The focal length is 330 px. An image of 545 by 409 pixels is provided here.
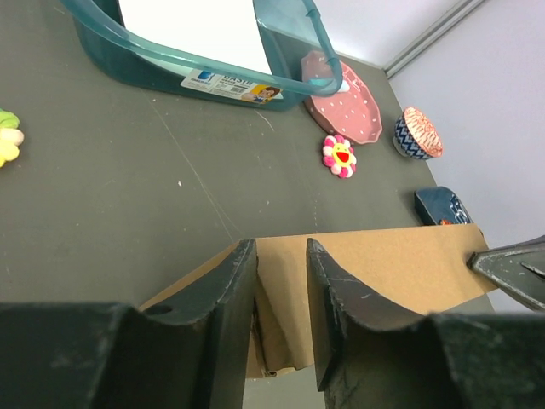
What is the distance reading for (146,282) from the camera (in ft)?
0.97

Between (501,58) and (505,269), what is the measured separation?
1.986 feet

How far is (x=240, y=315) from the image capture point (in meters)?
0.10

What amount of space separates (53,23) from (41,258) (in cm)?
25.3

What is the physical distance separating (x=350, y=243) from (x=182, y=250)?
193mm

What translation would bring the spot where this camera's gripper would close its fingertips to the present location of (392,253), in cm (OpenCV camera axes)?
(7.3, 1.2, 6.4)

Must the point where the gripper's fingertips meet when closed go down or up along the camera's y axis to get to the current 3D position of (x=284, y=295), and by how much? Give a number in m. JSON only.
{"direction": "down", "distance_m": 0.021}

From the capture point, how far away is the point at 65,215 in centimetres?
28.0

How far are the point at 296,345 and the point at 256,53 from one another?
1.450ft

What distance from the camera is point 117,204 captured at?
0.31 m

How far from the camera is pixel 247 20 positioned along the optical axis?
0.49m

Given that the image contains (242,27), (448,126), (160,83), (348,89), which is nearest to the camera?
(160,83)

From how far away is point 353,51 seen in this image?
2.496 feet

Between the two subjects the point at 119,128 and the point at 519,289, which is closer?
the point at 519,289

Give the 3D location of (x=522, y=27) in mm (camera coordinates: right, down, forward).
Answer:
(478, -345, 641)

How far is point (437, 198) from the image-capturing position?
64.1 cm

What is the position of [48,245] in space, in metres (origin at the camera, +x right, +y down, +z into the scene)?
(-0.183, 0.033, 0.264)

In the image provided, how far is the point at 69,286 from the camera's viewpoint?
0.858ft

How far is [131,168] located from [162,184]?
0.03m

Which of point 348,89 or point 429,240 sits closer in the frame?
point 429,240

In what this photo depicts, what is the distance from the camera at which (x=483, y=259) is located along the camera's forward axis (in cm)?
26.2

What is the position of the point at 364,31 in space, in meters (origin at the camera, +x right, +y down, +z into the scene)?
(0.191, -0.375, 0.714)

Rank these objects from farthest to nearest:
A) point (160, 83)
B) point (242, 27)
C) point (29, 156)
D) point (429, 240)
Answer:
point (242, 27) → point (160, 83) → point (29, 156) → point (429, 240)

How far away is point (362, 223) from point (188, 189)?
0.28 m

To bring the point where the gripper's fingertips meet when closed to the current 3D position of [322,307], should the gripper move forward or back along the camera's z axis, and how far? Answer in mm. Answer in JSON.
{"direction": "back", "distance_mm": 60}

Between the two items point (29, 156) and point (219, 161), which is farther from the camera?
point (219, 161)

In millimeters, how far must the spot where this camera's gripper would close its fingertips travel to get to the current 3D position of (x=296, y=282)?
19
